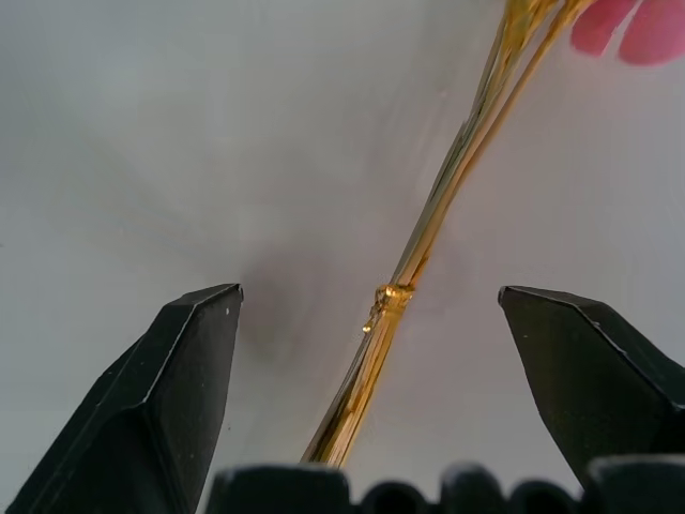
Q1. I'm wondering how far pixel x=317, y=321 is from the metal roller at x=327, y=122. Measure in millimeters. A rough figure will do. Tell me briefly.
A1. The camera can't see the metal roller from here.

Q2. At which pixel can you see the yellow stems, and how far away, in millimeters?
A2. x=428, y=245, 119 millimeters

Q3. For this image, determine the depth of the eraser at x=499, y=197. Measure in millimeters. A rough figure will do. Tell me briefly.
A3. The camera can't see the eraser from here.

